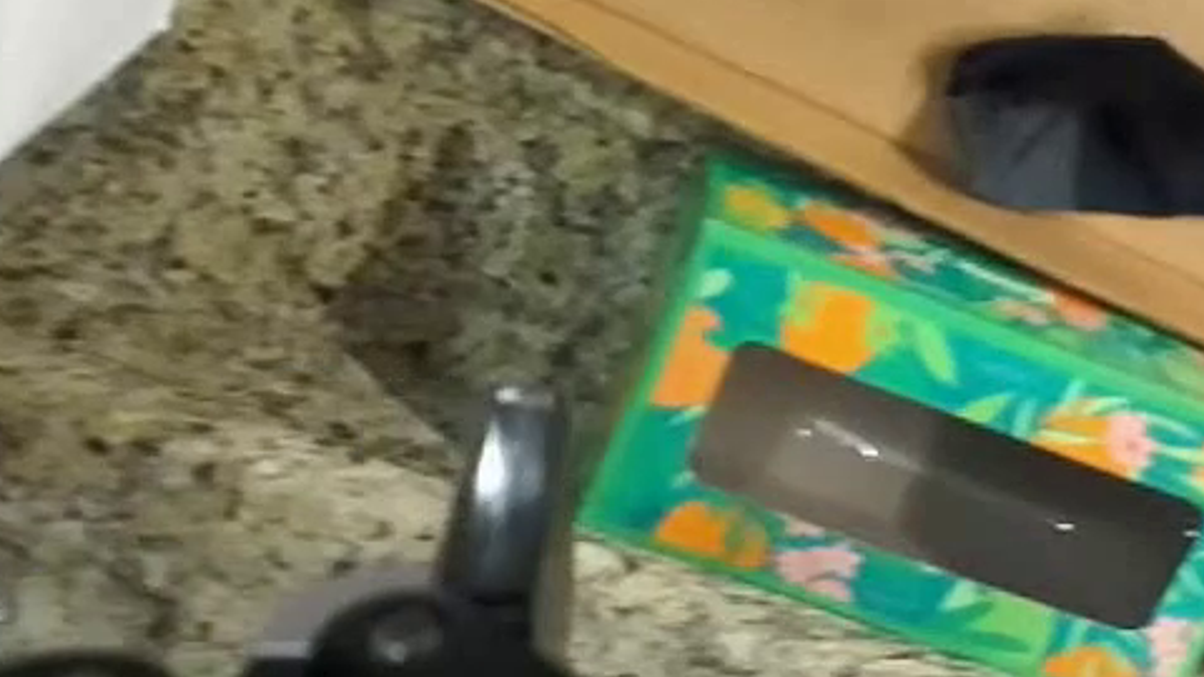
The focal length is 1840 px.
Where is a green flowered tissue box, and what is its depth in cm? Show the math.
Location: (909, 427)
Opposite edges: (893, 633), (1027, 276)
Apparent span = √((1027 − 893)² + (633 − 276)²) = 381 px
True span ≈ 13.4 cm
Depth = focal length × true span / apparent span = 1840 × 13.4 / 381 = 64.7 cm
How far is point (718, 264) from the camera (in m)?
0.60
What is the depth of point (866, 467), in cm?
62.4
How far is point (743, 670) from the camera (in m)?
0.63
